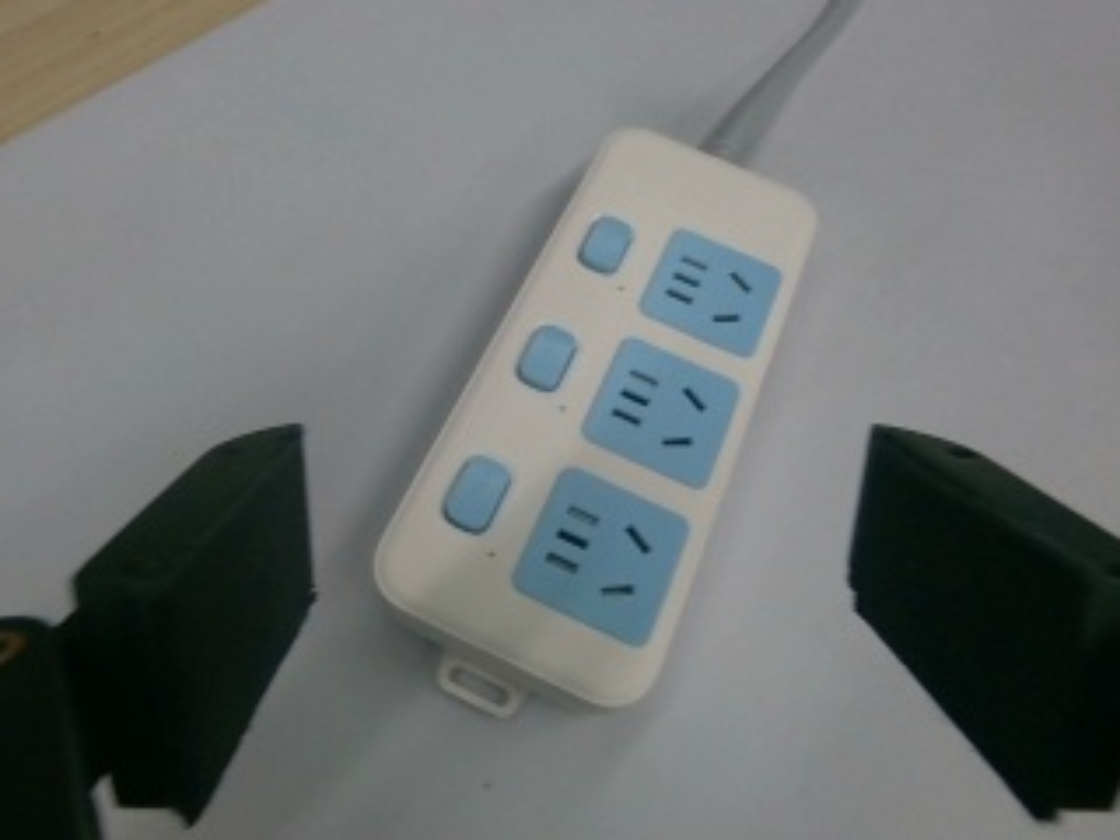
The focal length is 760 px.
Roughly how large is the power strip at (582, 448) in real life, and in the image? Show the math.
True span ≈ 17.3 cm
Endpoints: (480, 704), (700, 155)
Span in pixels = sqrt((700 - 480)^2 + (704 - 155)^2) = 591 px
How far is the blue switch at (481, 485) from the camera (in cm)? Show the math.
True span ≈ 1.8 cm
Endpoints: (460, 528), (493, 462)
Span in pixels = sqrt((493 - 460)^2 + (528 - 462)^2) = 74 px
Distance from the camera = focal length * true span / span in pixels = 760 * 1.8 / 74 = 18.5 cm
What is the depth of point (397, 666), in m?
0.194
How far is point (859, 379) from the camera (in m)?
0.242
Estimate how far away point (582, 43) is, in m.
0.295
